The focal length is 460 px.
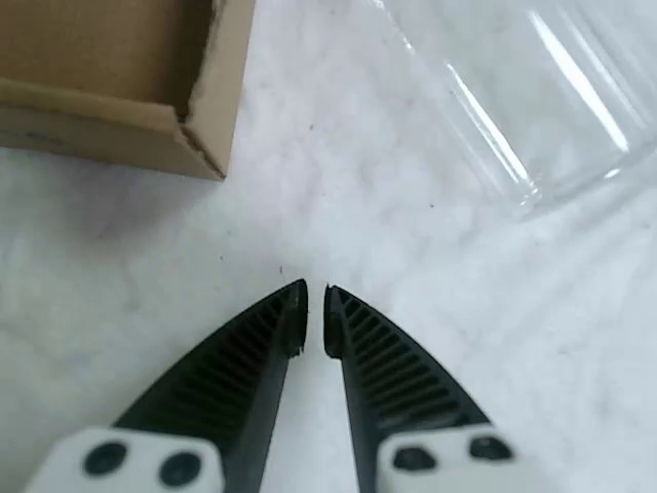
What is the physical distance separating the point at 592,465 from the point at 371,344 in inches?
5.41

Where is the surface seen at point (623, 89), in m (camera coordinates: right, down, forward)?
(0.123, -0.067, 0.199)

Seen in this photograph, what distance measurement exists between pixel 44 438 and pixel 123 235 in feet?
0.26

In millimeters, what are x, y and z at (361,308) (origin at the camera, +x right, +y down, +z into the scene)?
(7, 17, 125)

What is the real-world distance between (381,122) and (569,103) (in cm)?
8.1

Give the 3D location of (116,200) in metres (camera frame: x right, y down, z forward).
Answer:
(-0.083, -0.017, 0.175)

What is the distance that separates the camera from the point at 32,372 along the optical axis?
6.58 inches

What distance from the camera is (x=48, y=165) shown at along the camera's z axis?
0.569ft

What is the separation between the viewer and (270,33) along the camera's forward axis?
0.18 m

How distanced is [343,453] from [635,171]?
0.17 m

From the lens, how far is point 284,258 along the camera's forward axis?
0.589 ft

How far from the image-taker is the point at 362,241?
183 millimetres

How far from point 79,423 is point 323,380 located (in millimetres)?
91

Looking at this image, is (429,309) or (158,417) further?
(429,309)

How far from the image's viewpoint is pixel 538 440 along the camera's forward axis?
0.18 metres

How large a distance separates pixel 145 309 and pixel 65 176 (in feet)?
0.19

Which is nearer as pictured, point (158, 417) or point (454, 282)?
point (158, 417)

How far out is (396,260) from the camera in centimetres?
18.3

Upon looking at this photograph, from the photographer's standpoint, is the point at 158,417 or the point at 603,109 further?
the point at 603,109

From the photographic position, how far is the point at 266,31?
0.18 metres

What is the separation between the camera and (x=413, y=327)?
0.18 metres
